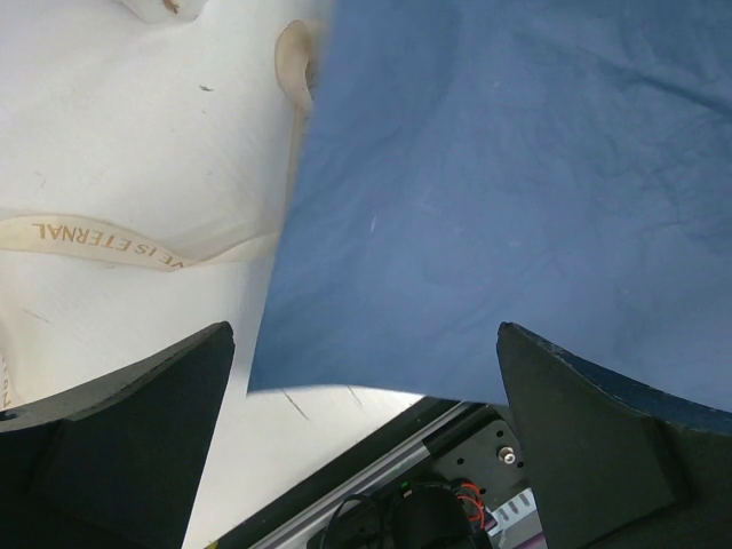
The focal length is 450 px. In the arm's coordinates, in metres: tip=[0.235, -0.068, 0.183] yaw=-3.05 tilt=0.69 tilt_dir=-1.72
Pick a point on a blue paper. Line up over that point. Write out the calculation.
Blue paper: at (517, 160)
Spot straight below the gripper: (321, 255)
Error right in the image ≈ 0.140 m
Error up in the image ≈ 0.062 m
Image right, in the arm's axes = (cos(yaw), sin(yaw)) = (cos(-3.05), sin(-3.05)) = (-0.996, -0.091)
Image up, in the arm's axes = (-sin(yaw), cos(yaw)) = (0.091, -0.996)
Move = error right × image right + error up × image up = 0.140 × (-0.996, -0.091) + 0.062 × (0.091, -0.996) = (-0.134, -0.074) m
Goal = tip + move = (0.235, -0.068) + (-0.134, -0.074) = (0.101, -0.142) m
Length of the move = √((-0.134)² + (-0.074)²) = 0.153 m
Lined up already (within 0.02 m)? 0.153 ≥ 0.02, so no
